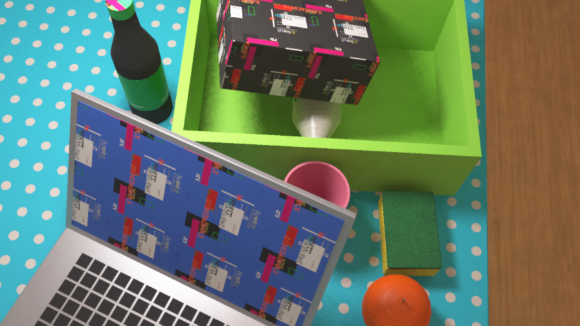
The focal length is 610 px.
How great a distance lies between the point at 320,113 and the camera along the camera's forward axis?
2.701 feet

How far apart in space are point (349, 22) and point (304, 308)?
0.362 m

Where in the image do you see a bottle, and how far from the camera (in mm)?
(138,64), 754 mm

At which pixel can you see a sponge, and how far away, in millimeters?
(409, 233), 782 millimeters

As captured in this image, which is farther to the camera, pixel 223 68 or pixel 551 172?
pixel 551 172

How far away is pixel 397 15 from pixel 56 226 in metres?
0.560

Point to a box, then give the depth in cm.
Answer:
(296, 48), 71.7 cm

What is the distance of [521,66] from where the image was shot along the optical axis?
5.986 feet

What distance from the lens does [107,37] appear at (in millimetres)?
948

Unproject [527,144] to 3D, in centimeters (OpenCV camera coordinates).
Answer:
(66.6, -5.2, 170.5)

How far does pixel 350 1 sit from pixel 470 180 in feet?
0.992

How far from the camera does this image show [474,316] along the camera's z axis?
2.543 feet

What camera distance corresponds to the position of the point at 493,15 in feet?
6.267

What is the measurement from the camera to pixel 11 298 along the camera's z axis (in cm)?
76.3

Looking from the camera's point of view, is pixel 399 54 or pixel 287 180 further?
pixel 399 54

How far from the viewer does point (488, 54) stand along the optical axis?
1841 mm

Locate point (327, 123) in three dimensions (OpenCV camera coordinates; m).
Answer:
(0.051, -0.054, 0.827)

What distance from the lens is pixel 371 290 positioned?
72.7 cm

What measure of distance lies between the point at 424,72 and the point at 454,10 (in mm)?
119

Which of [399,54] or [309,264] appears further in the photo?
[399,54]
